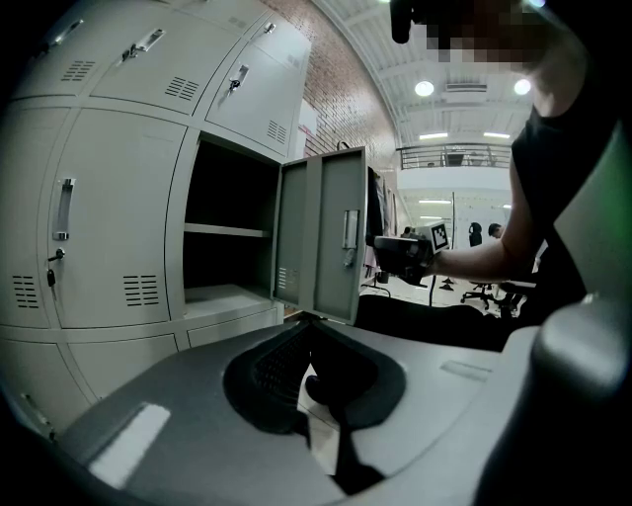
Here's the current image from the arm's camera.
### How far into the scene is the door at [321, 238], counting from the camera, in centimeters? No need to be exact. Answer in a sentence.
That's 37 cm.

